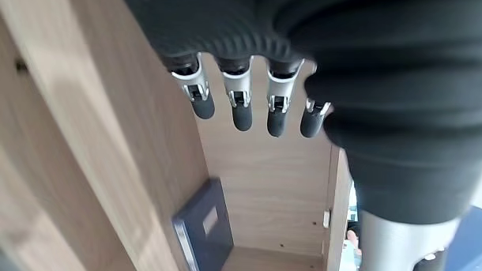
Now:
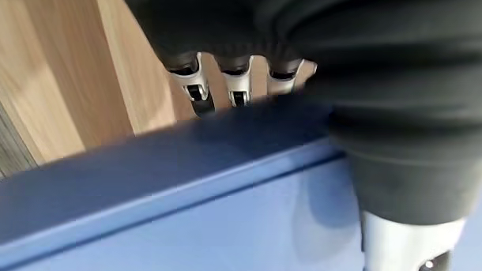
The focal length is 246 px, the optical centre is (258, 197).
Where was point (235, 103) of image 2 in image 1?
on the gripper
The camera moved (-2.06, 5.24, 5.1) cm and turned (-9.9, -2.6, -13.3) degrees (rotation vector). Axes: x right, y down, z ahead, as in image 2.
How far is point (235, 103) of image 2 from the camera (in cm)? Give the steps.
Same point in image 1: it moves with the camera, so can't triangulate
Depth ≈ 15.4 cm
